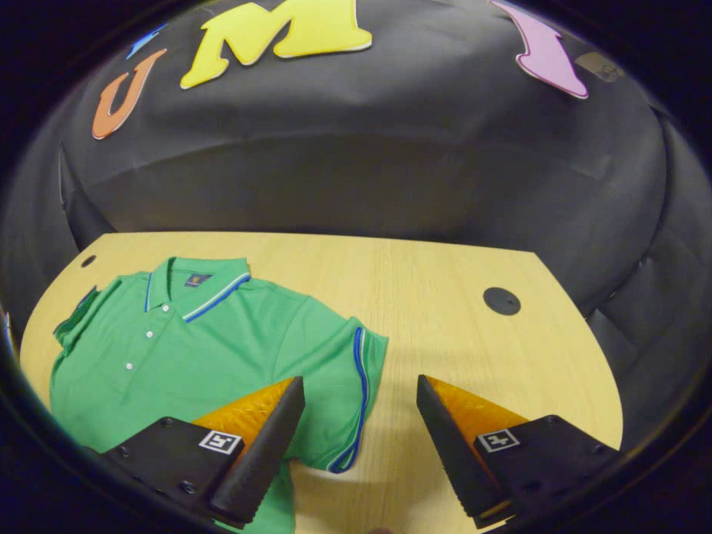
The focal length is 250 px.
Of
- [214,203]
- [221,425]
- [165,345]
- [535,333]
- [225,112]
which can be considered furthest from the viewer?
[214,203]

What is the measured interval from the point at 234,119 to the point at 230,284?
29.5 centimetres

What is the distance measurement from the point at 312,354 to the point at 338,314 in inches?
2.38

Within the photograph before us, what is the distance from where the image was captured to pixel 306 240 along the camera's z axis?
0.397 metres

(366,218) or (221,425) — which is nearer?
(221,425)

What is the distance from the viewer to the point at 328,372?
0.634 ft

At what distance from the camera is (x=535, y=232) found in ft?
1.160

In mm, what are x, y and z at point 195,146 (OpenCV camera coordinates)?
(-286, -248, 315)

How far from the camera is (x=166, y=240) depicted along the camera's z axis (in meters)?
0.410

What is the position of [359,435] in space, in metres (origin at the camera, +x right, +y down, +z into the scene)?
(0.002, 0.139, 0.140)

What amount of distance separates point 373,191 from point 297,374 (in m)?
0.303

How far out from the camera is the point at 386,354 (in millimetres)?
210

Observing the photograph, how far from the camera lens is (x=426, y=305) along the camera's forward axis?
0.266 meters

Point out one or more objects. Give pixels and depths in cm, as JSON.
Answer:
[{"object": "light wooden table", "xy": [433, 284], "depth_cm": 30.0}, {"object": "green polo shirt", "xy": [196, 338], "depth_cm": 21.1}]

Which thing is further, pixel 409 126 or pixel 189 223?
pixel 189 223

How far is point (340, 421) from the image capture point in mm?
152

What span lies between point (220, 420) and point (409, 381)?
15.4cm

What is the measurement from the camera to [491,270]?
32.8 centimetres
